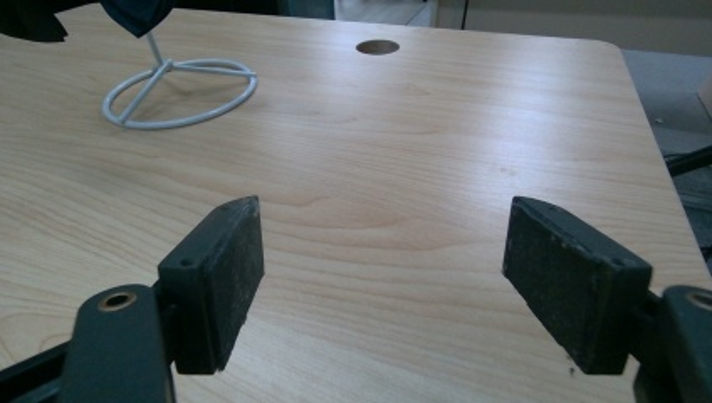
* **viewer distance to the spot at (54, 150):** 27.7 cm
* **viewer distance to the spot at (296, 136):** 27.7 cm
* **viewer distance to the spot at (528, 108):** 29.5 cm
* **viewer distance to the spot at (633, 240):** 19.1 cm
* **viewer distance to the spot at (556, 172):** 23.5 cm
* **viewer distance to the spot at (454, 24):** 138.0 cm
